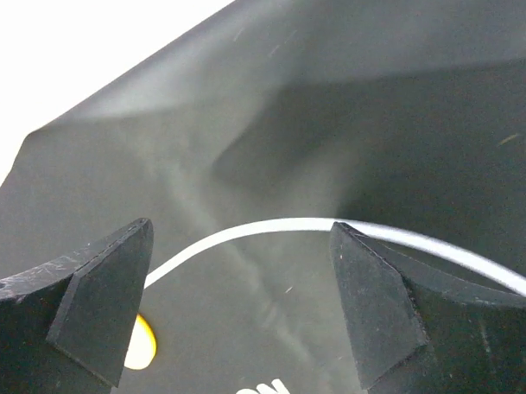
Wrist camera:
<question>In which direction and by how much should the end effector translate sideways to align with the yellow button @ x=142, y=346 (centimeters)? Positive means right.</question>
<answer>-7.1</answer>
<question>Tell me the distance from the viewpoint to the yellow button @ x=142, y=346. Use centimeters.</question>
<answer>23.6</answer>
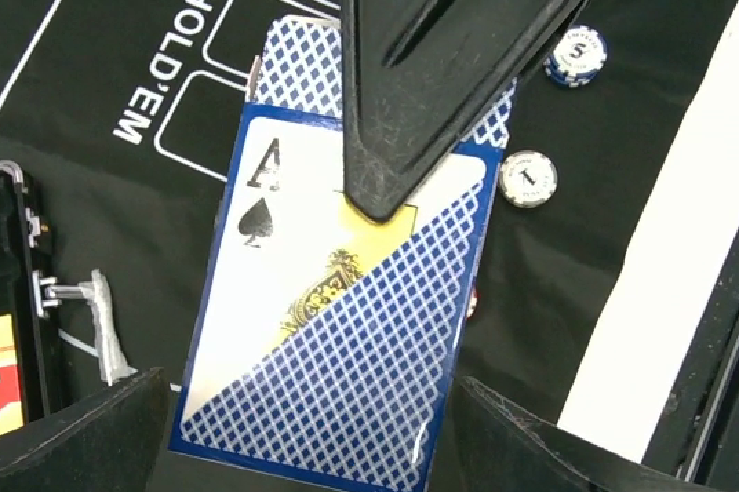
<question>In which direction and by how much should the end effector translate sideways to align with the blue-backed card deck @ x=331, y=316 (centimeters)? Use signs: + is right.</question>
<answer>+0.7</answer>
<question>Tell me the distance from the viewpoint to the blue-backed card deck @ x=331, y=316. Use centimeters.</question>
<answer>13.0</answer>
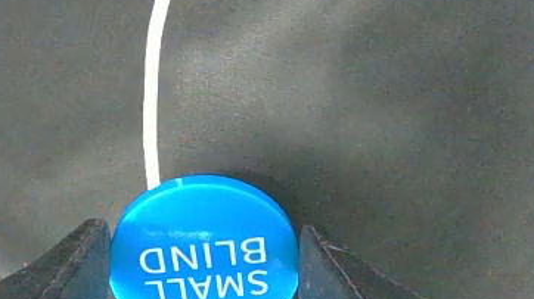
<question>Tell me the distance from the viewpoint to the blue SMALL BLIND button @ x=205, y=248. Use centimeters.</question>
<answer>14.1</answer>
